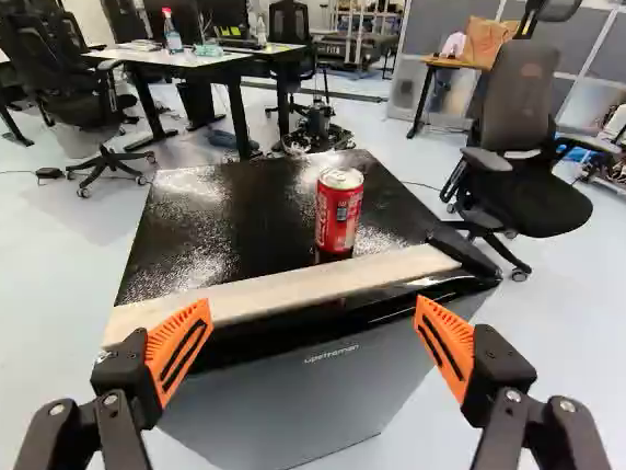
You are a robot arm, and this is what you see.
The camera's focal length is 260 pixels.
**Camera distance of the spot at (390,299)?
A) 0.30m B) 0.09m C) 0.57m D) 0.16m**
A

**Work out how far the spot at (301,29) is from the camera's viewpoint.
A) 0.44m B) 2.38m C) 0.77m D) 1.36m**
B

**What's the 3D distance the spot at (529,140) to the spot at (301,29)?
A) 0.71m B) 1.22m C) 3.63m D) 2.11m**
D

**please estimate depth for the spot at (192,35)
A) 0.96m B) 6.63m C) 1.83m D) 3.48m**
C

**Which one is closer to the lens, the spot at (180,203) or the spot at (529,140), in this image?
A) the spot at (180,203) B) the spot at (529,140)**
A

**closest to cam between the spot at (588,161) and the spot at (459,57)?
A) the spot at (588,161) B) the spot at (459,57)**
A

